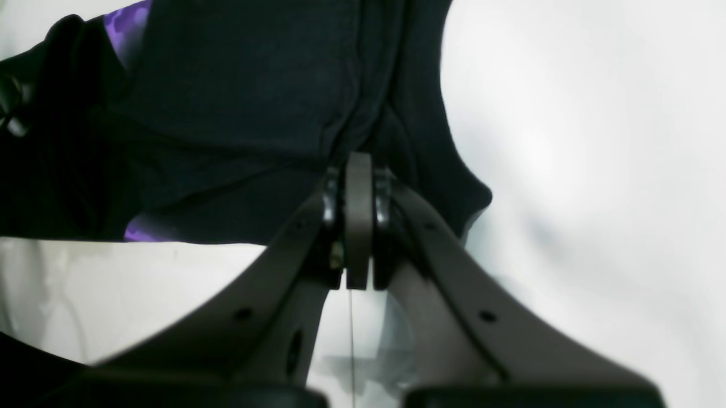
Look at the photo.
**For the log: distance between the surface at (x=659, y=368) and the surface at (x=696, y=355) in mm?**
18mm

**Q: distance between the surface at (x=391, y=271) and the surface at (x=29, y=215) in mm?**
343mm

**Which one's nearer, the surface at (x=254, y=98) or the surface at (x=659, y=368)?**
the surface at (x=659, y=368)

**Depth comparison between the surface at (x=464, y=188) and the surface at (x=391, y=271): which is farther?**
the surface at (x=464, y=188)

**Give me the range from the camera to the surface at (x=696, y=355). Use mm.**
155mm

**how much farther is the surface at (x=29, y=215) compared to the surface at (x=697, y=280)
Use mm.**
112mm

**Measure the surface at (x=464, y=188) to the surface at (x=254, y=98), straight line. Use mm.**
153mm

